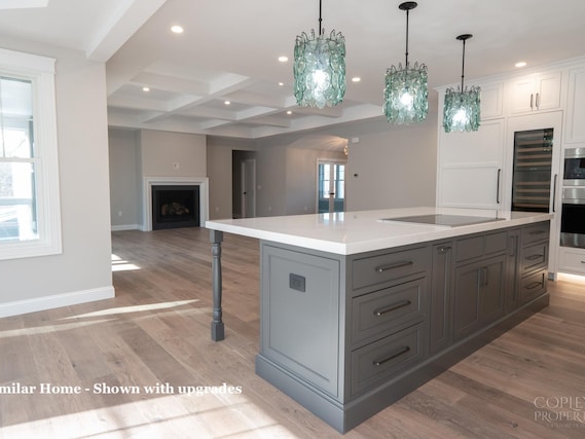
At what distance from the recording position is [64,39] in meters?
3.18

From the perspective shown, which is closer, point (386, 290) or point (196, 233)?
point (386, 290)

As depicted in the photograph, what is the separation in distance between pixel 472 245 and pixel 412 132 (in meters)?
5.50

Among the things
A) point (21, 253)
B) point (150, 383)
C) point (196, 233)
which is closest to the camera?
point (150, 383)

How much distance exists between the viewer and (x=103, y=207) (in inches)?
144

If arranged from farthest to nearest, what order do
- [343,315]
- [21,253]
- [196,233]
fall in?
[196,233]
[21,253]
[343,315]

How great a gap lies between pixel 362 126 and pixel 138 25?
619 centimetres

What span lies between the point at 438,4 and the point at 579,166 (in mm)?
2567

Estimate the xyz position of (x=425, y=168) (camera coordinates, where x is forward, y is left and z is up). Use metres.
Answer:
(7.27, -2.55, 0.99)

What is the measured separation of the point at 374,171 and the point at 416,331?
6467 millimetres

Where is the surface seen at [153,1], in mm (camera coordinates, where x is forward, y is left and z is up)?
(2432, 902, 1415)

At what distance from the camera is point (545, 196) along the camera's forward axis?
4428 millimetres

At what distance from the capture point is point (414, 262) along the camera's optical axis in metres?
1.98

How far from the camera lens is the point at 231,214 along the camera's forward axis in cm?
1156

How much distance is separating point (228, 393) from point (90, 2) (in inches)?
108

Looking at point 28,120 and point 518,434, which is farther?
point 28,120

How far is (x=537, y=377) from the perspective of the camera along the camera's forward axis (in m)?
2.21

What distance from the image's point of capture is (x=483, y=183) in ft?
16.0

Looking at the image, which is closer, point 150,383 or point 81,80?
point 150,383

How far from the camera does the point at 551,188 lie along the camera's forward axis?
4.34m

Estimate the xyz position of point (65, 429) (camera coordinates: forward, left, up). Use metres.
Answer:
(1.70, 1.03, -0.95)

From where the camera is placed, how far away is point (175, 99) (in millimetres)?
6938

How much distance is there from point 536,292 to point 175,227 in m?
7.89
